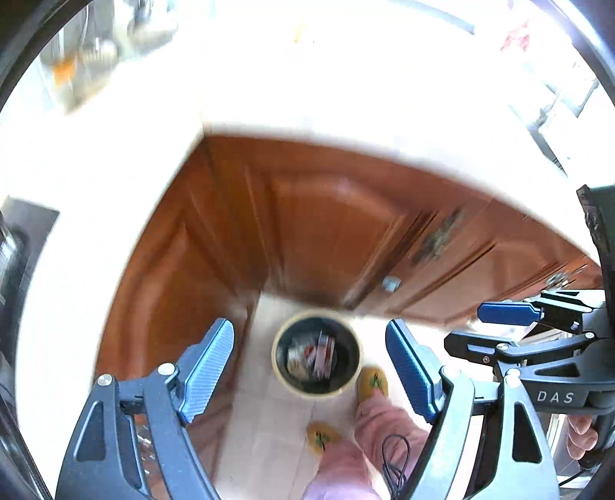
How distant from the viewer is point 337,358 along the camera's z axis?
72.0 cm

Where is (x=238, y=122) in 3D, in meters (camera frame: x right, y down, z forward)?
(-0.070, -0.144, 0.208)

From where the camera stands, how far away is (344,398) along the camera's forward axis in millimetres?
703

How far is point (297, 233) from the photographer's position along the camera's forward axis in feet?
1.34

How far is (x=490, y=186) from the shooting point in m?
0.20

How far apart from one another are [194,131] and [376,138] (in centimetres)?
18.1

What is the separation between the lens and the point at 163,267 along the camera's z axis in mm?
235

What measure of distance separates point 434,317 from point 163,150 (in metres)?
0.79

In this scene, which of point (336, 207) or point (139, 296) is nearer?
point (139, 296)

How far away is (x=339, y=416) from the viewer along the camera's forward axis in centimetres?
67.4

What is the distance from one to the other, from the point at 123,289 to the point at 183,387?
0.16 metres

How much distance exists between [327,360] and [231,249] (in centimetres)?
48.8

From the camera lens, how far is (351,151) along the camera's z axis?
0.728 feet

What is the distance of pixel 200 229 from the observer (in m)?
0.31

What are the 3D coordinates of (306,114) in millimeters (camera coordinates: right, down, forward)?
(1, -136, 190)

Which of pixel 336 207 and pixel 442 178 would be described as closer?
pixel 442 178

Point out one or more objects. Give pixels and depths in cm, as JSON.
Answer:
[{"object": "red-and-white carton", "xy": [325, 356], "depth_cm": 72.5}, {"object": "round cream-rimmed trash bin", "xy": [283, 375], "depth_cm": 56.8}, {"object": "bright white countertop", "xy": [308, 85], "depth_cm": 16.6}]

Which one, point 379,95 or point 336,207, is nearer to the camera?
point 379,95
